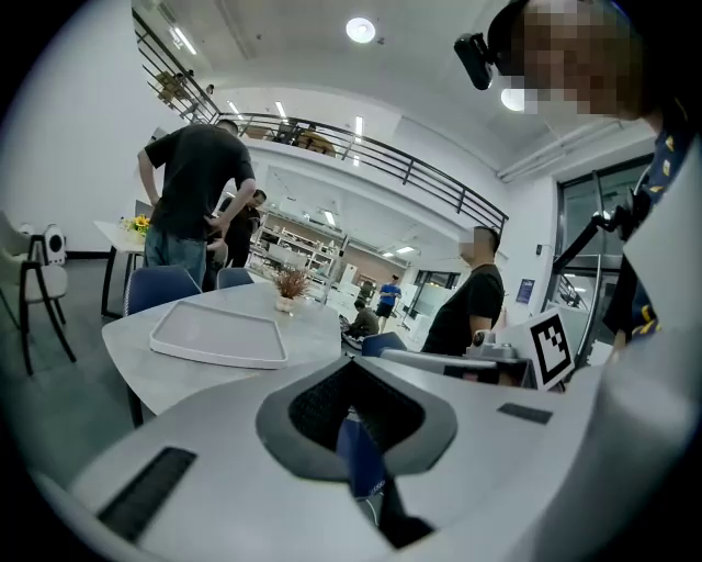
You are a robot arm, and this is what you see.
[request] How far is the tray from me, looking through this camera, in meters? Just the number.
[reply] 0.42
